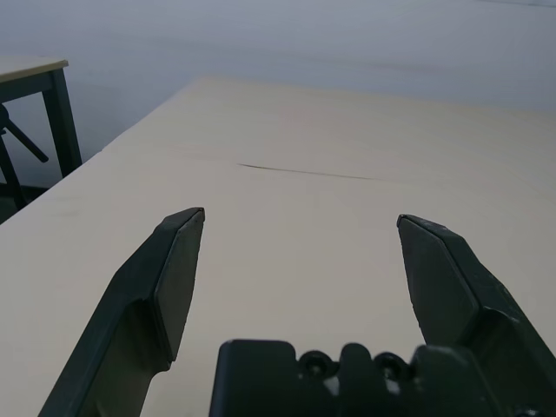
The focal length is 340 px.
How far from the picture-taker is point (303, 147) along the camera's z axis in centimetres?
50.2

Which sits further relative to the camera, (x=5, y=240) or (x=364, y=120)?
(x=364, y=120)

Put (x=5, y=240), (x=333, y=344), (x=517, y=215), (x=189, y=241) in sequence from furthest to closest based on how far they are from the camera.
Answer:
1. (x=517, y=215)
2. (x=5, y=240)
3. (x=333, y=344)
4. (x=189, y=241)

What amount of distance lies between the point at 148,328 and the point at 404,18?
95.2 cm

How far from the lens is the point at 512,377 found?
0.070 meters

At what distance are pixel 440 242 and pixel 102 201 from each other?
335 millimetres

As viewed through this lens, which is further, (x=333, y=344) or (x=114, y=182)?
(x=114, y=182)

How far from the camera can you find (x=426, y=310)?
0.325ft

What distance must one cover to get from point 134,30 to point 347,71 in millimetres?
614

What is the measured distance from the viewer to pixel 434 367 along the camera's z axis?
6.1 centimetres

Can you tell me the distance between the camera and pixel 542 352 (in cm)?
6.7

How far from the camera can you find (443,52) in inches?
33.28

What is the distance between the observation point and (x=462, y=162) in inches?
19.01

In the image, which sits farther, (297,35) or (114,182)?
(297,35)

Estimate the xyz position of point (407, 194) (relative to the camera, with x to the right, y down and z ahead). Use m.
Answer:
(0.146, -0.018, 0.391)

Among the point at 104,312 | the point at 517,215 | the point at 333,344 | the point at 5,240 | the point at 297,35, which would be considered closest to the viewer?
the point at 104,312

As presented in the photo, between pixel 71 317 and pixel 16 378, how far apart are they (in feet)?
0.137

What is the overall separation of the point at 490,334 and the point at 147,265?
0.082 m

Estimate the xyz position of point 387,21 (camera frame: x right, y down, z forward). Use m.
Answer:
(0.266, -0.461, 0.832)

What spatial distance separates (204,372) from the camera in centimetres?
18.9

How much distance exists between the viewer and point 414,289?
10.7 cm

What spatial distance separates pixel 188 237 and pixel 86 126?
1.269 m

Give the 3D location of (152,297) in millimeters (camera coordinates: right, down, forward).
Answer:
(-28, 19, 76)
